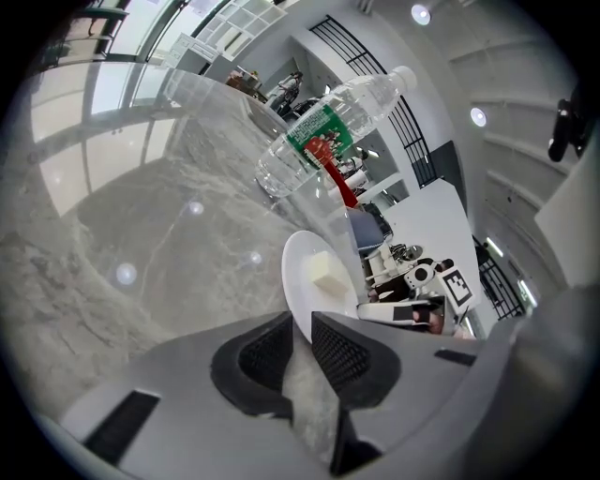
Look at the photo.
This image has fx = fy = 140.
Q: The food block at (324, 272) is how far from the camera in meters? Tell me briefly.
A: Estimated at 0.148 m.
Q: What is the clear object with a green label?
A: It is a transparent plastic bottle.
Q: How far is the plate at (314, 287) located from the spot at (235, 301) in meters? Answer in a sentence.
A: That's roughly 0.085 m.
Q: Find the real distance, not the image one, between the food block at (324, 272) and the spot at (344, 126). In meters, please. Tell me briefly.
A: About 0.155 m, straight-line.
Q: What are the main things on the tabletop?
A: Bottle, plate, pale block, red utensil
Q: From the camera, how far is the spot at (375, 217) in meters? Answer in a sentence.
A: The depth is 3.753 m.
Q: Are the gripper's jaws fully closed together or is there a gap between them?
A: Open, with a small gap
